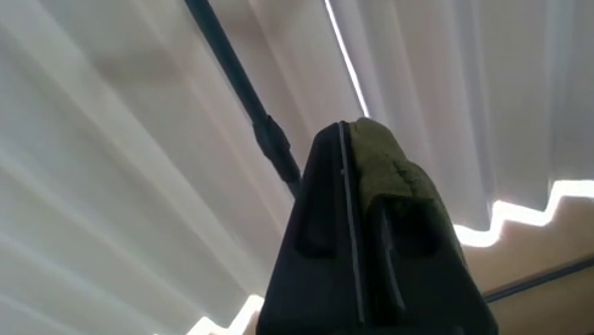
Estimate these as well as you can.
Depth of point (483, 95) from the viewer (centimeters)?
Approx. 86.5 centimetres

I need to know if point (15, 212) is closer than 200 centimetres to the camera. Yes or no?
Yes

distance from camera to point (386, 5) (centimeters)?
Approx. 69.3 centimetres

How far is point (273, 89) from me, looking through this camera (centimeters)?
Approx. 75.5 centimetres

What's the camera depth reading for point (578, 221) (centimeters)?
Approx. 112.0 centimetres

Checking: how far is point (578, 191) from my camera right now (centimeters)?
Approx. 115.9 centimetres

Where along the depth axis is point (164, 281), counting from the camera (centimeters)?
Approx. 110.4 centimetres

